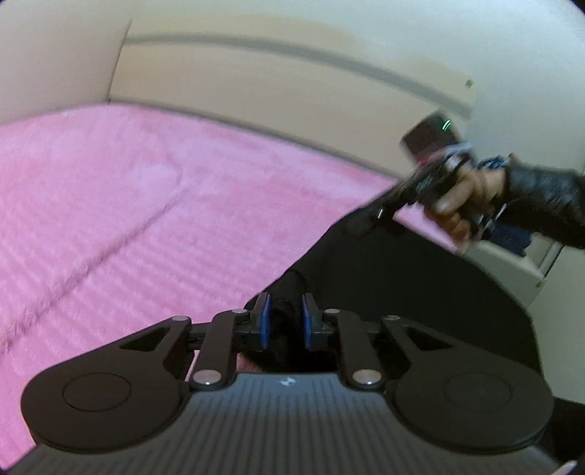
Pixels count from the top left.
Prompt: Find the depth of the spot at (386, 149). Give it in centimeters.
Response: About 85.7 centimeters from the camera.

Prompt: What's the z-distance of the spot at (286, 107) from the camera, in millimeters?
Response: Approximately 875 millimeters.

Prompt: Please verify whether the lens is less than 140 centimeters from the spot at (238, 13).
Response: yes

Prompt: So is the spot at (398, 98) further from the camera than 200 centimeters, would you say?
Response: no

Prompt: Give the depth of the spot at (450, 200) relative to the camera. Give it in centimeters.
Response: Roughly 25.9 centimeters from the viewpoint.

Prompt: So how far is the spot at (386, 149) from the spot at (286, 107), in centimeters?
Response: 37.3 centimeters or so.

